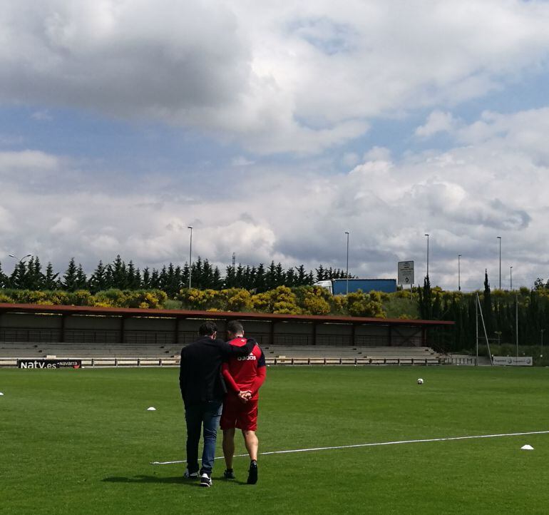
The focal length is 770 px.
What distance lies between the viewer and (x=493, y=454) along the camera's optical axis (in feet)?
43.9

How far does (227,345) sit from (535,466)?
547 cm

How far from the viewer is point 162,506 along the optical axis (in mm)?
8781

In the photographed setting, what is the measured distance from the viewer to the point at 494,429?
1764 cm

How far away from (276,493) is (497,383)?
111ft

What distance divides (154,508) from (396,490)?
10.4 feet

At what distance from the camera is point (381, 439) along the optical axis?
602 inches

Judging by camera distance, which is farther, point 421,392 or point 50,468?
point 421,392

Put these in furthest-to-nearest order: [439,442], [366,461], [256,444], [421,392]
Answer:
[421,392] → [439,442] → [366,461] → [256,444]

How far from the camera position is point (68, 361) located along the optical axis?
57.8m

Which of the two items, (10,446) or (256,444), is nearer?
(256,444)

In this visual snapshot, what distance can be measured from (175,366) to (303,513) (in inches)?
2219

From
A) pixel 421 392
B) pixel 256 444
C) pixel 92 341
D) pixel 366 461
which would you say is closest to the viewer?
pixel 256 444

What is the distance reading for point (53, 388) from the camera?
101 feet

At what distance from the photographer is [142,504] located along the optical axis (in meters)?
8.84

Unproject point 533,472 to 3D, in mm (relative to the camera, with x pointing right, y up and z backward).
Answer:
(3848, -3192, -11469)

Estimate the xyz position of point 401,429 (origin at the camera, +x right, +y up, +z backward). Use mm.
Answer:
(2811, -3825, -17156)

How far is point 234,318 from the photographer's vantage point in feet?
250

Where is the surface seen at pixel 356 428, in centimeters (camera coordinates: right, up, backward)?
(182, -382, -1727)

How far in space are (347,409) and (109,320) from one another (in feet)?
182

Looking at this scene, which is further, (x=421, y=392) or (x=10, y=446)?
(x=421, y=392)

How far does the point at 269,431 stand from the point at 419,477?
19.7 ft

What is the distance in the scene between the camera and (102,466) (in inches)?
454
